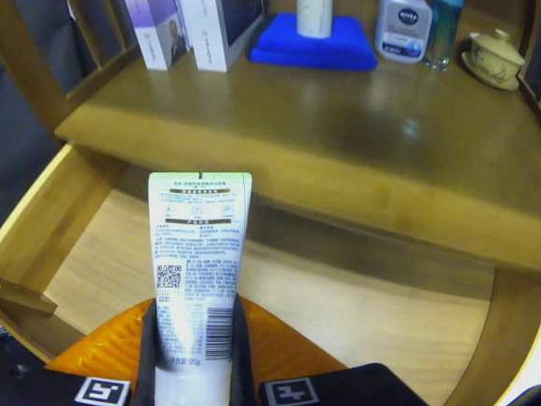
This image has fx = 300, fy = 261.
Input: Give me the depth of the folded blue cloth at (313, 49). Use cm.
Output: 28.1 cm
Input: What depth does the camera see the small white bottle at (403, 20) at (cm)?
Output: 25.0 cm
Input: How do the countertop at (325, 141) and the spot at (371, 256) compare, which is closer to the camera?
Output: The countertop at (325, 141)
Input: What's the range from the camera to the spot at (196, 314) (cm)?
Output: 12.3 cm
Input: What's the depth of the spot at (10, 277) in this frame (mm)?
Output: 212 mm
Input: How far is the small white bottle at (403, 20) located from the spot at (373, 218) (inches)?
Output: 9.9 in
